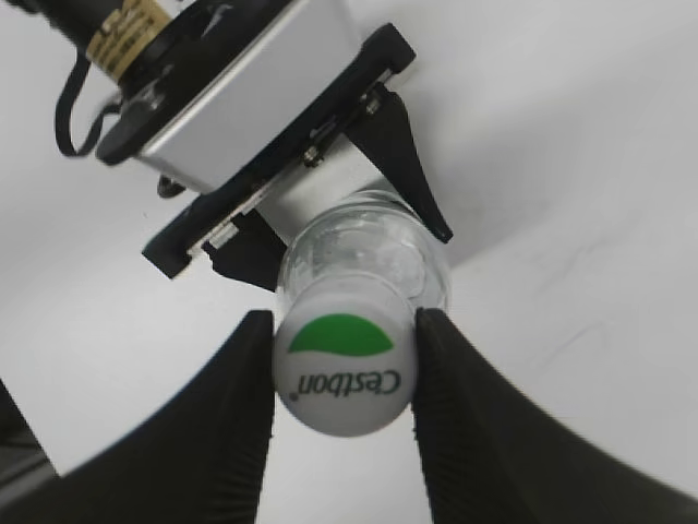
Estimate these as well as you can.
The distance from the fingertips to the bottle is 0.04 meters.
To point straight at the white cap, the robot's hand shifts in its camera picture up.
